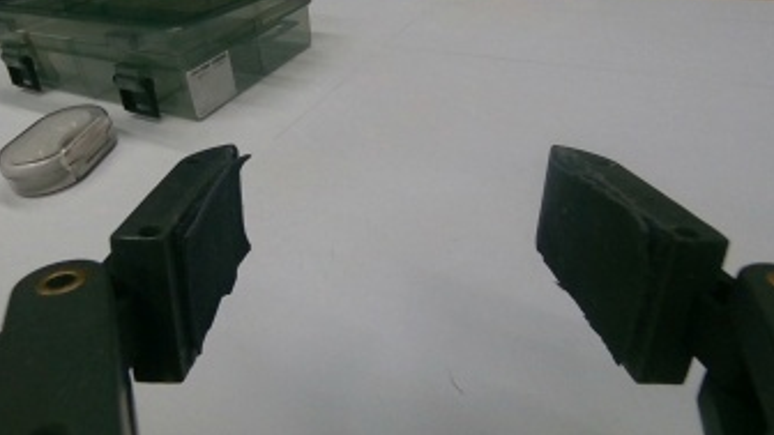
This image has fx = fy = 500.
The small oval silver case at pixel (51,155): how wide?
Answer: The small oval silver case at pixel (51,155) is roughly 0.058 m across.
